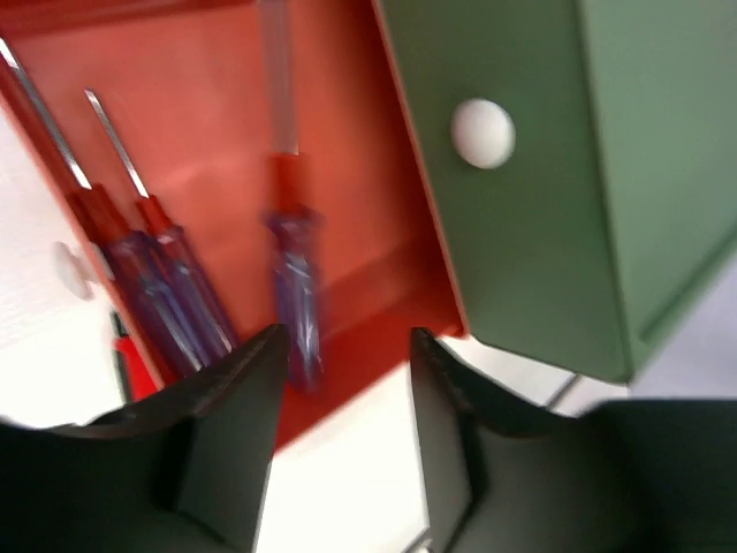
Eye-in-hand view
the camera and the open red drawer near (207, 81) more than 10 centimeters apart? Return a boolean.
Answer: true
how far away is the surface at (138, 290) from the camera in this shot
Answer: 17.6 centimeters
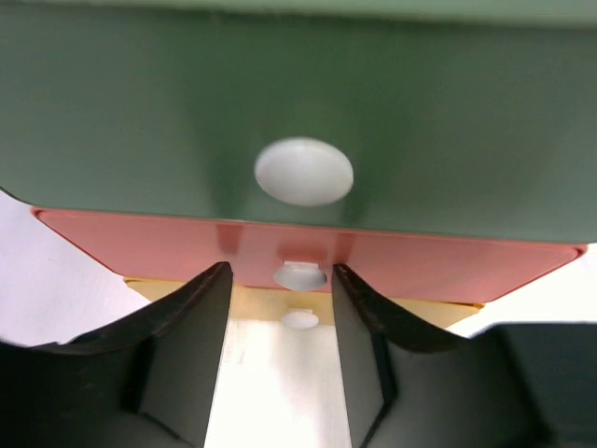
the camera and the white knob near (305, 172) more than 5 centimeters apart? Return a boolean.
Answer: true
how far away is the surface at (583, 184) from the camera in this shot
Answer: 9.4 centimeters
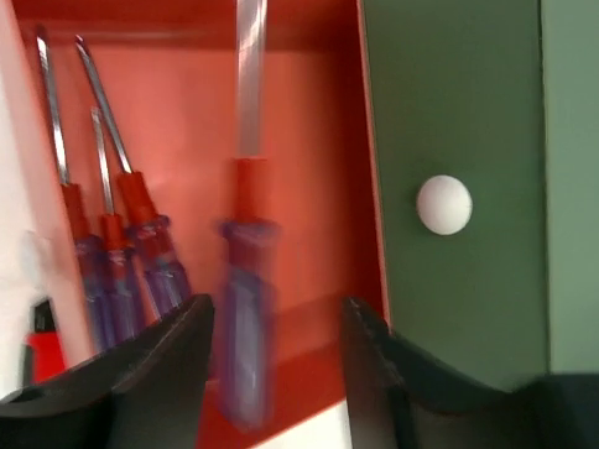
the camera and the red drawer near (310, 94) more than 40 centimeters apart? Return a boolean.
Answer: false
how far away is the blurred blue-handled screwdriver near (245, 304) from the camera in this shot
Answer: 16.2 centimeters
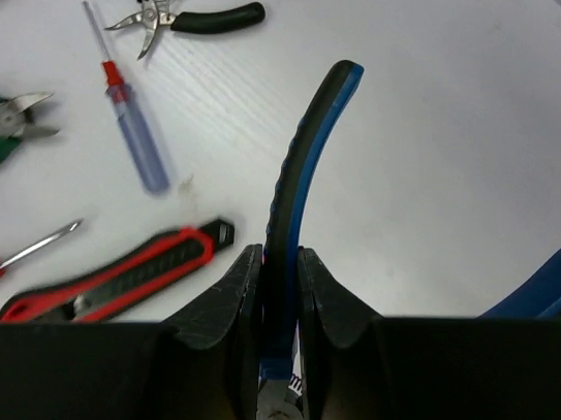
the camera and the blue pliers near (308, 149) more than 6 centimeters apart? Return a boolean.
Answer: true
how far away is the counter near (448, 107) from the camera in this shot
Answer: 26.7 centimeters
